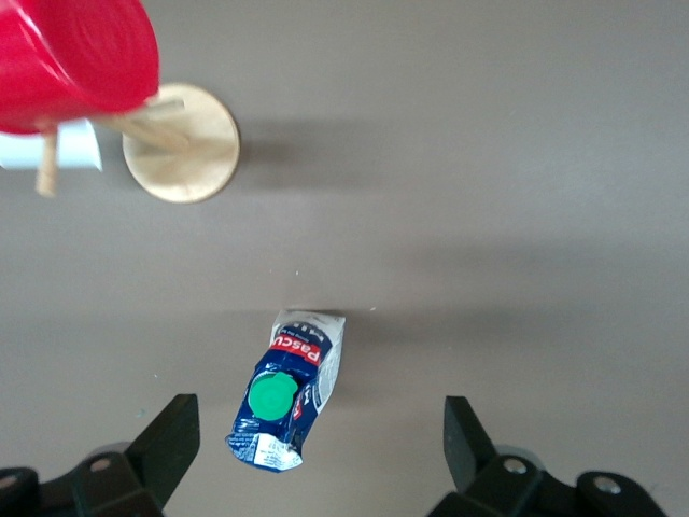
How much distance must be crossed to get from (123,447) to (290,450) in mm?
324

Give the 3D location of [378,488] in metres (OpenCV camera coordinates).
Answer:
(0.037, 0.276, 0.507)

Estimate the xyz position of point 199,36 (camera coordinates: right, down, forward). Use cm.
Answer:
(-16.0, -24.5, 44.7)

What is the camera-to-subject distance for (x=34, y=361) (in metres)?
0.489

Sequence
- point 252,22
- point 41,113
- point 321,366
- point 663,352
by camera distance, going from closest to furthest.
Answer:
point 41,113 < point 321,366 < point 252,22 < point 663,352

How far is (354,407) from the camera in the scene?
0.495 metres

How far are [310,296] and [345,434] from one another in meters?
0.173

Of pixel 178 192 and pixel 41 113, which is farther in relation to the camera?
pixel 178 192

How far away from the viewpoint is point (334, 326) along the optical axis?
427mm

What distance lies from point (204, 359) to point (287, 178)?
0.232m

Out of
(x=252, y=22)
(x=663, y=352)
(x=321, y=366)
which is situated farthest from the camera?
(x=663, y=352)

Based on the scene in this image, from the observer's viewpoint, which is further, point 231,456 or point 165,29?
point 231,456

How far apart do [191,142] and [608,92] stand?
0.459 metres

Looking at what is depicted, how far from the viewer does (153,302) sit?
48.1 cm

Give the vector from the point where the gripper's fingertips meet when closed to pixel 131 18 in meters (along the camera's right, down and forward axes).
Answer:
(-0.088, -0.174, 0.024)

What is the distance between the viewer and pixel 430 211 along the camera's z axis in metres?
0.468

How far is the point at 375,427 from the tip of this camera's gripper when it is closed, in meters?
0.362

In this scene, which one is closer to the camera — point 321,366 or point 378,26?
point 321,366

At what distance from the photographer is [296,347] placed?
318 millimetres

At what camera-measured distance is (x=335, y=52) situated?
0.449 meters

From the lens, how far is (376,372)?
49.0 cm

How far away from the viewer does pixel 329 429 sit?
1.636 feet

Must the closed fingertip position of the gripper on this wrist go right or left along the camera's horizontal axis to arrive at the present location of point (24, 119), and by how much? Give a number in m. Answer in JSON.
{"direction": "left", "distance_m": 0.139}

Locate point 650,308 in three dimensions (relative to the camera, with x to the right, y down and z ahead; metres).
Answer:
(0.352, 0.053, 0.480)

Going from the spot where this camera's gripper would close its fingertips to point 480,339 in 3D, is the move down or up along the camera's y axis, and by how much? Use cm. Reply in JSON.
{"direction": "down", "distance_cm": 2.7}

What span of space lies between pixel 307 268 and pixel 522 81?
31.4 cm

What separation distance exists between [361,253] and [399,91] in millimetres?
183
